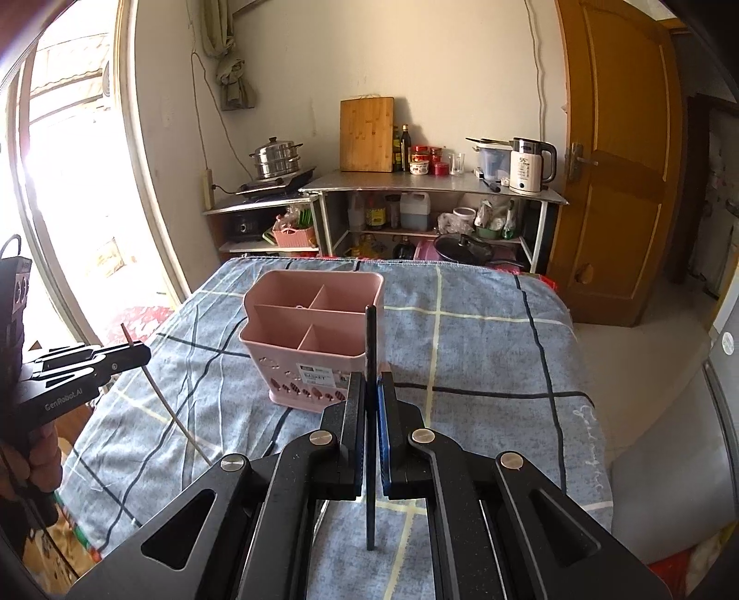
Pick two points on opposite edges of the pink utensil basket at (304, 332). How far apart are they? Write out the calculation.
True size ~ 17.0 cm
Edges: (311, 271), (311, 411)
Size in pixels = 411 - 271 = 140 px
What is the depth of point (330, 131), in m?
1.432
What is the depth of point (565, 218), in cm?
105.8
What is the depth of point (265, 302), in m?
0.326
